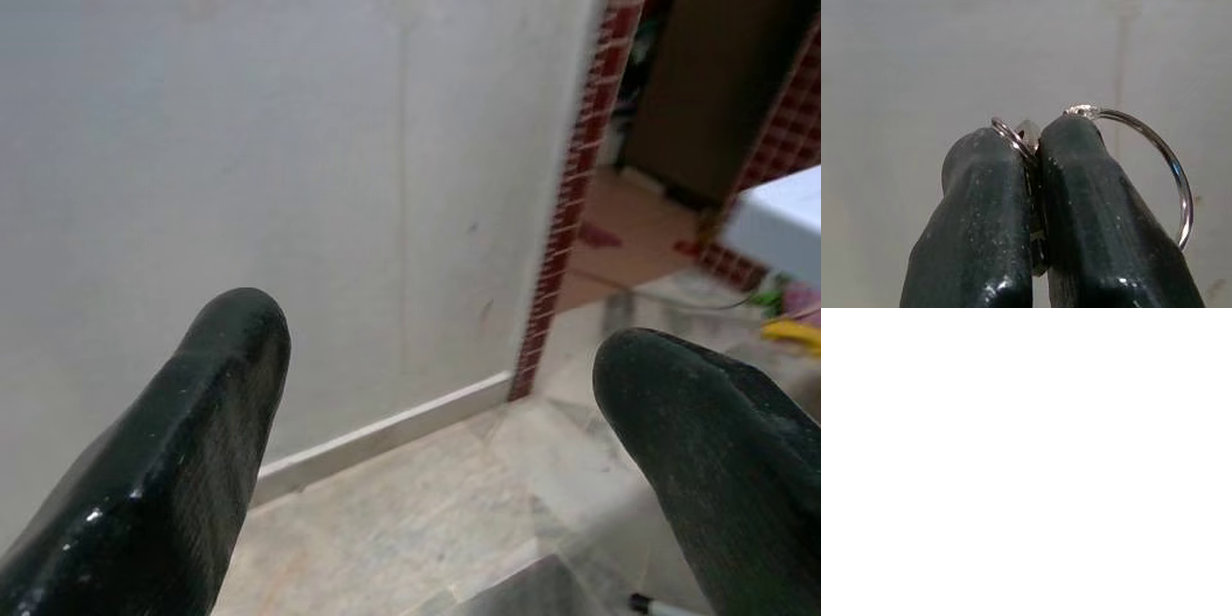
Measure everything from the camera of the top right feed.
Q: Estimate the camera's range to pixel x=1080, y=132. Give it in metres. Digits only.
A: 0.088
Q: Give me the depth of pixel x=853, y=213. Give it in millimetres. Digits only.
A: 887
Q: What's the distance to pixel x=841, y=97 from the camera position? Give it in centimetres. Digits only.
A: 78.6
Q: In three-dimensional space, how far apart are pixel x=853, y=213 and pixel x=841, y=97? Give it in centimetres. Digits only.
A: 23.3
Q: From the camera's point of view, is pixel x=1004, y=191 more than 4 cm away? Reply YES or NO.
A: YES
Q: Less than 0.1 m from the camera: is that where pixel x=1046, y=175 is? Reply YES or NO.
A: YES
